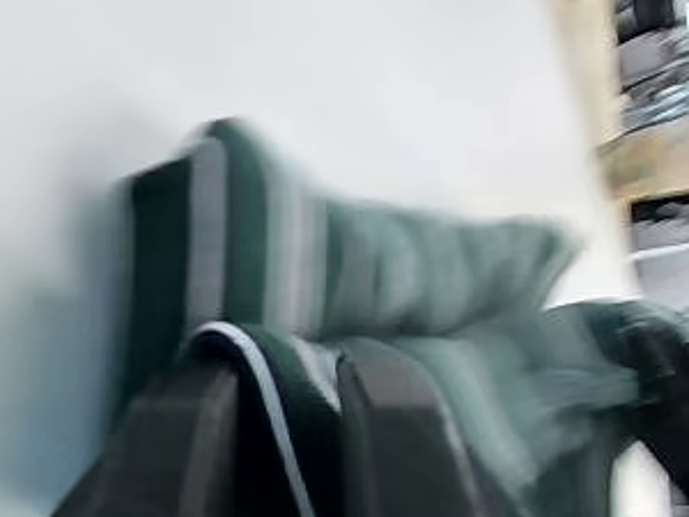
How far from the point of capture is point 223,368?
84mm

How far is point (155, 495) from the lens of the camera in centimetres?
6.1

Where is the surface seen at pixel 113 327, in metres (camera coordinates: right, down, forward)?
(-0.037, 0.011, 0.109)

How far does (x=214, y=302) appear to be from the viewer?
109 millimetres

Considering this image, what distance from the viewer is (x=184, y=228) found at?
0.364 ft

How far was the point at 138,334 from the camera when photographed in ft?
0.355

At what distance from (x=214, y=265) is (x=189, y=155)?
19 mm

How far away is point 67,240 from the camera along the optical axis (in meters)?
0.110

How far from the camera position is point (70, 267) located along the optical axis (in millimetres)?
110

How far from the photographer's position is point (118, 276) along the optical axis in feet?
0.362

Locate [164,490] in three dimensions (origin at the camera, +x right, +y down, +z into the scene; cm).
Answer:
(-1.7, 2.2, 6.2)

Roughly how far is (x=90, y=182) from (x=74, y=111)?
12 millimetres

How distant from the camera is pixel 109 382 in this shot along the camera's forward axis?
4.30 inches

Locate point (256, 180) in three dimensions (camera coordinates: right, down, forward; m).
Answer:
(-0.014, -0.013, 0.112)
